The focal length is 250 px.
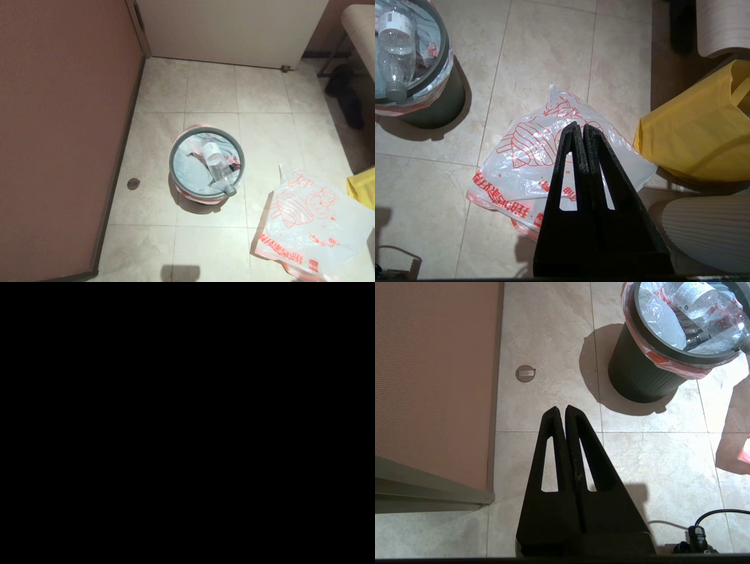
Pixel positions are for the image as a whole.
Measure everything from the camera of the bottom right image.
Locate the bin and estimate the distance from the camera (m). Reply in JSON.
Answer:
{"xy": [637, 380], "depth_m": 0.672}

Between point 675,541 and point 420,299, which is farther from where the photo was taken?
point 675,541

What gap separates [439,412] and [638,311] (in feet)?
1.344

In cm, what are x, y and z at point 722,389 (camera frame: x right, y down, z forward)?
(47.2, -9.9, 80.4)

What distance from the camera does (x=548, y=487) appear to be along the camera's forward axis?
709 millimetres

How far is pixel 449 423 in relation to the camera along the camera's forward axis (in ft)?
1.188

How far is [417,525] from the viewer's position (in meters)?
0.612

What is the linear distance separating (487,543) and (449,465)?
34.5cm

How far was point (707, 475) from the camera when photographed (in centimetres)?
72.9

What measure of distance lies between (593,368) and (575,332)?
0.503 ft

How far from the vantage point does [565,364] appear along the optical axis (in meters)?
0.820

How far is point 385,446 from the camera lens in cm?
22.2

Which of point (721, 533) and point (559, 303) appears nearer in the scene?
point (721, 533)

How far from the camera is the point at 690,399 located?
789 millimetres

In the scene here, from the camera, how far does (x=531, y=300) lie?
0.909m

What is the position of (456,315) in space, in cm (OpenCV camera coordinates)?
(-17.2, -17.2, 40.0)

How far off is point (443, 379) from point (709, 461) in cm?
71.5

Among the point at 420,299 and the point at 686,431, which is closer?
the point at 420,299
